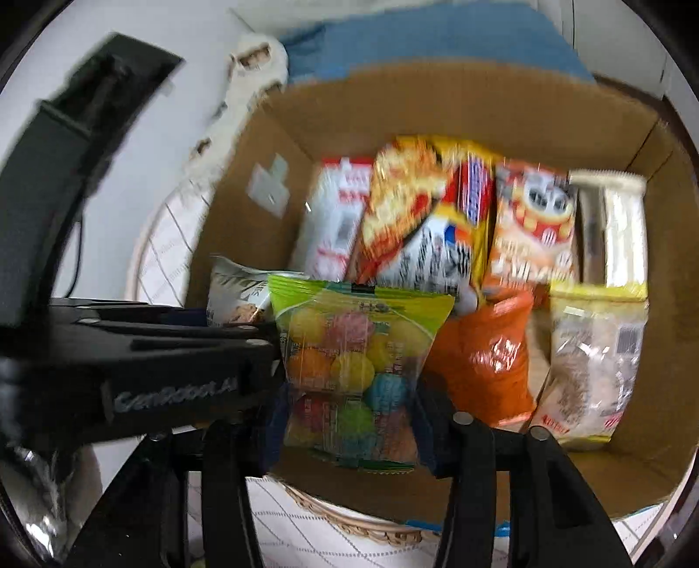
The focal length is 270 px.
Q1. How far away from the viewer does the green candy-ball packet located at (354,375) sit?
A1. Approx. 0.093 m.

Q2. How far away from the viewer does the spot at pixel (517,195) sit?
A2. Approx. 0.154 m.

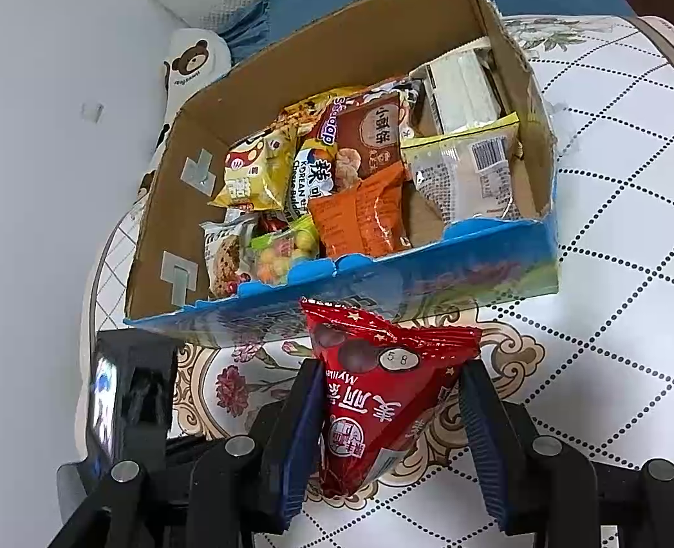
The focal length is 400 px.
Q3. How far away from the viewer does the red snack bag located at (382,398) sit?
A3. Approx. 0.110 m.

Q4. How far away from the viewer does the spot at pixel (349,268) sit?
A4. Approx. 0.190 m.

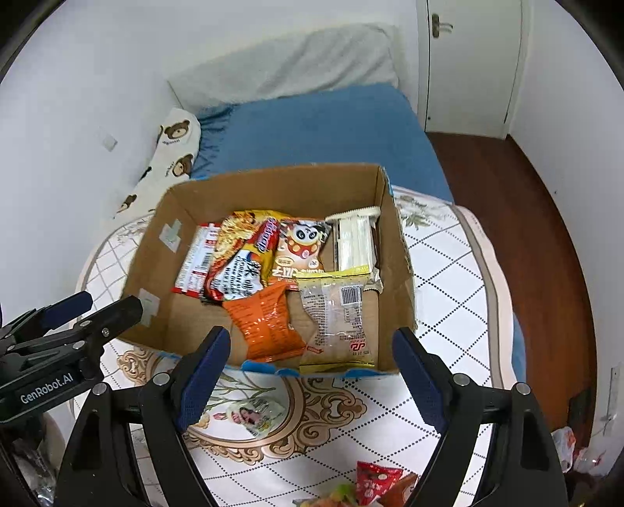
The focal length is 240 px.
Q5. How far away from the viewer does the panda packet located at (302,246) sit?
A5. Approx. 0.329 m.

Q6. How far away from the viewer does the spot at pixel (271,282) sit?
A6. Approx. 0.322 m.

